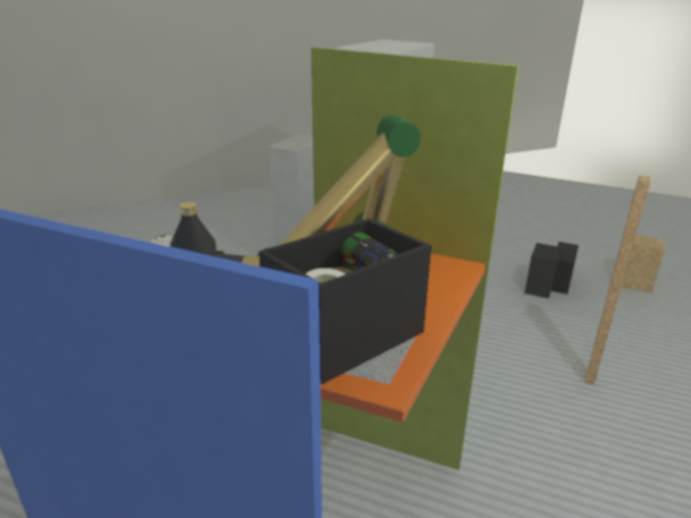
What distance is there between the spot at (357, 308) and the spot at (343, 341)?
Options: 0.07 m | 0.13 m

0.07 m

How far off is the spot at (401, 196) from the spot at (406, 324)?
Options: 1.00 m | 1.86 m | 0.54 m

0.54 m

how much deeper in the frame is the spot at (343, 341) than the spot at (69, 327)
Options: 0.21 m | 0.39 m | 0.06 m | 0.11 m

0.39 m

What distance is the spot at (344, 411) from the camera at?
Options: 2.10 m | 4.43 m | 0.99 m | 0.47 m

2.10 m

What's the length of the vector from the spot at (69, 327) to the spot at (344, 411)?
Options: 1.49 m | 2.27 m | 0.98 m | 0.65 m

1.49 m

How far back from the lens is the spot at (401, 196)?
Options: 3.40 m | 1.66 m | 0.81 m

1.66 m

Report the depth value at the spot at (521, 358).
Options: 7.35 m | 2.61 m | 4.38 m | 1.56 m

2.61 m

what is distance of the spot at (406, 324) to the camera
Options: 1.93 m | 4.68 m | 3.01 m | 1.24 m

1.24 m

